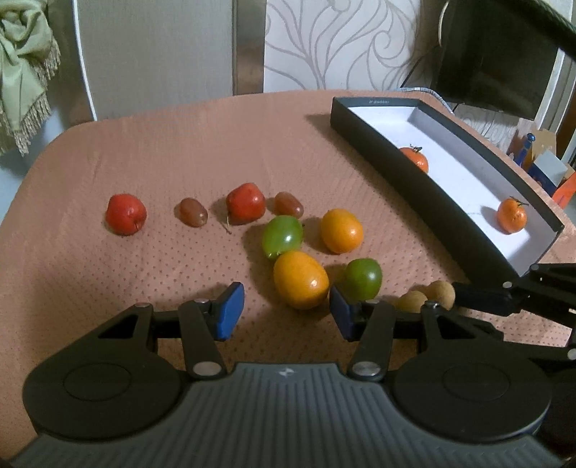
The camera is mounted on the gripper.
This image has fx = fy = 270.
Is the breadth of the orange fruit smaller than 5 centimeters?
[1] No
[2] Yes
2
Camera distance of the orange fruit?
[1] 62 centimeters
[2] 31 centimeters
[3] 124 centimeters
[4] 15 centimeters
4
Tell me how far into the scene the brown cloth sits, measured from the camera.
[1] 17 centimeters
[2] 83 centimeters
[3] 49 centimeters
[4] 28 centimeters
4
